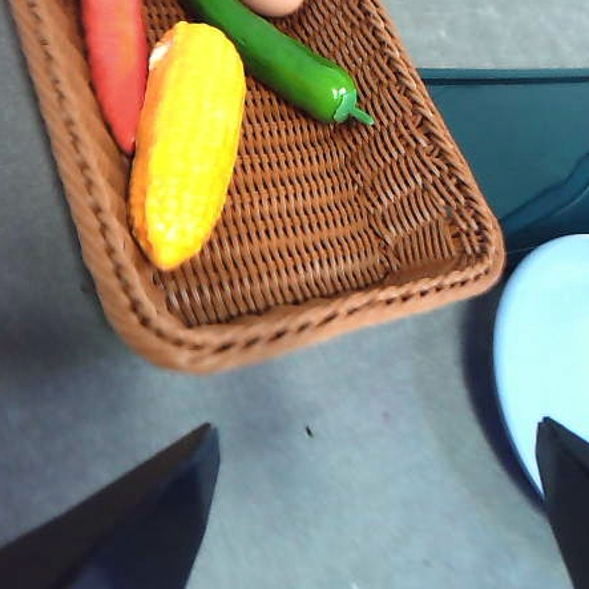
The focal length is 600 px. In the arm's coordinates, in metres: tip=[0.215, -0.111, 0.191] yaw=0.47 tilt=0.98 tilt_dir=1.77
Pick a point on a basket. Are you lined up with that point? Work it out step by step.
Basket: at (343, 225)
Going straight down, the gripper lands at: (235, 565)
Gap right in the picture ≈ 0.036 m
Gap up in the picture ≈ 0.179 m
Picture right, in the arm's axes = (cos(yaw), sin(yaw)) = (cos(0.47), sin(0.47)) = (0.892, 0.453)
Picture up, in the arm's axes = (-sin(yaw), cos(yaw)) = (-0.453, 0.892)
Move = gap right × picture right + gap up × picture up = 0.036 × (0.892, 0.453) + 0.179 × (-0.453, 0.892) = (-0.049, 0.176) m
New position = tip + move = (0.215, -0.111) + (-0.049, 0.176) = (0.166, 0.065) m
Length of the move = √((-0.049)² + 0.176²) = 0.183 m
Lined up (within 0.02 m)? 0.183 ≥ 0.02, so no
